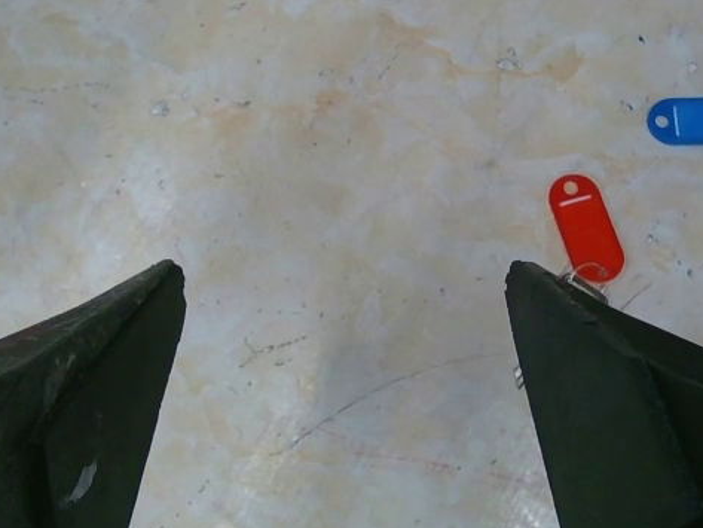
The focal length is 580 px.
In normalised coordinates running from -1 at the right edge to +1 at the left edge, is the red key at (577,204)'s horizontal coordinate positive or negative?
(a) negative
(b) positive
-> a
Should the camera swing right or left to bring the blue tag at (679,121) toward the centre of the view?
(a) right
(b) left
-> a
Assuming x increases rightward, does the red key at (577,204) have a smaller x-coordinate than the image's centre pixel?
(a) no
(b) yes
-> a
